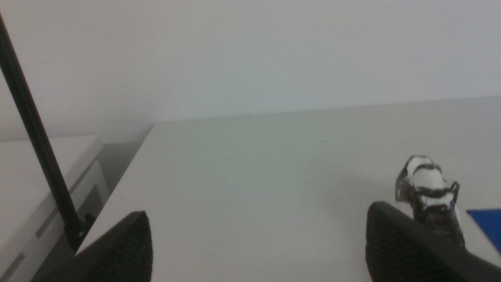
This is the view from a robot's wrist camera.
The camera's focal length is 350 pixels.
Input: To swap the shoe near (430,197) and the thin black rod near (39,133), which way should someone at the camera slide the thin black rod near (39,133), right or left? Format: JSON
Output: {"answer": "right"}
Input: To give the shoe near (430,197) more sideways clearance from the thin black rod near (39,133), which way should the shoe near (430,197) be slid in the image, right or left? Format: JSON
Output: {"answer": "right"}
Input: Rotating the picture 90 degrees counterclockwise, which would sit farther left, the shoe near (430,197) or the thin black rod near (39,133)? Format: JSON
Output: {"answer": "the thin black rod"}
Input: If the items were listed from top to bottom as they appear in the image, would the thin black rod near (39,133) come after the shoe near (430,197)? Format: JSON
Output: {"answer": "no"}
